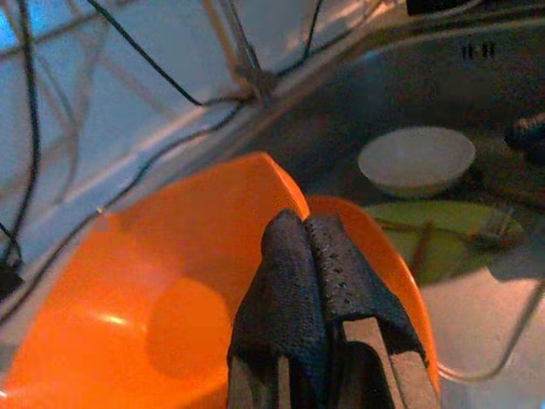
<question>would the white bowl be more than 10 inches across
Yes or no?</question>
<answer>No.</answer>
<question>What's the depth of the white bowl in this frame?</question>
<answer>Approximately 20.2 inches.</answer>
